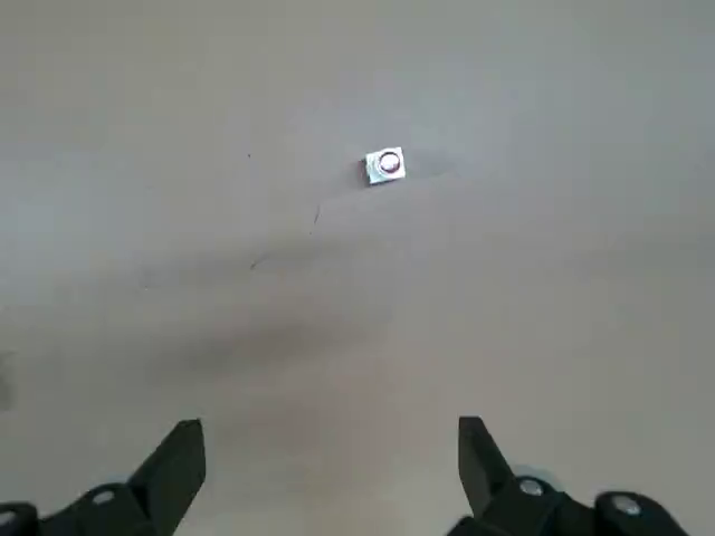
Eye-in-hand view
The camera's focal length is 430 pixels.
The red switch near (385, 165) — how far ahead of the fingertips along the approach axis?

30.7 centimetres

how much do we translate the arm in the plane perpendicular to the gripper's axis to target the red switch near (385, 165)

3.5 centimetres to the right / 12.7 centimetres up

